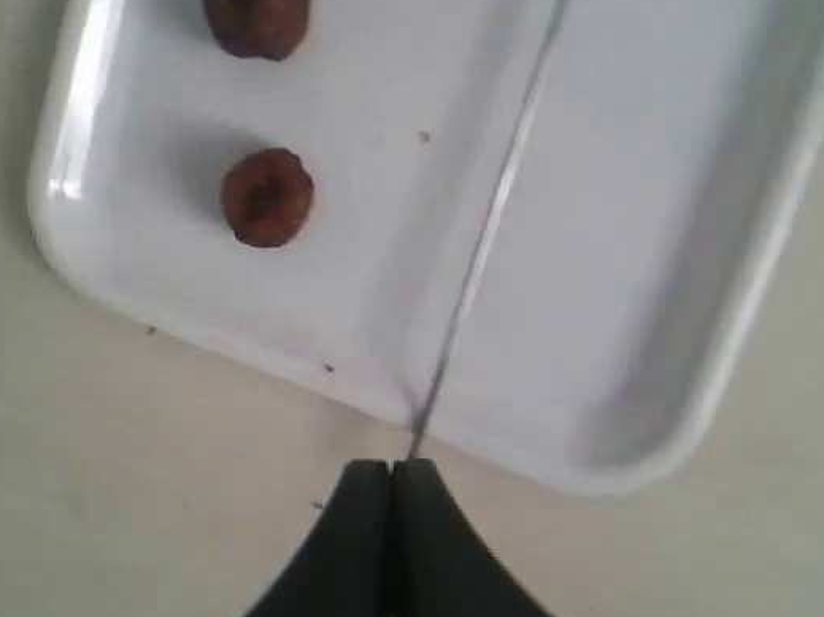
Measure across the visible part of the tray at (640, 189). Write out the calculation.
Real span ~ 21.0 cm
Edges: (30, 222), (791, 222)
Apparent span = 791 - 30 = 761 px
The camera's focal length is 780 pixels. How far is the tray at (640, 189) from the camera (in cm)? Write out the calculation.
Distance from the camera = focal length * real span / apparent span = 780 * 21.0 / 761 = 21.5 cm
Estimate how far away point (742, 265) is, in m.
0.198
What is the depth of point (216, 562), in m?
0.243
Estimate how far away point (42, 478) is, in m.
0.252
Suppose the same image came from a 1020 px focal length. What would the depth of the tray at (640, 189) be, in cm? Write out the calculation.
Distance from the camera = focal length * real span / apparent span = 1020 * 21.0 / 761 = 28.1 cm
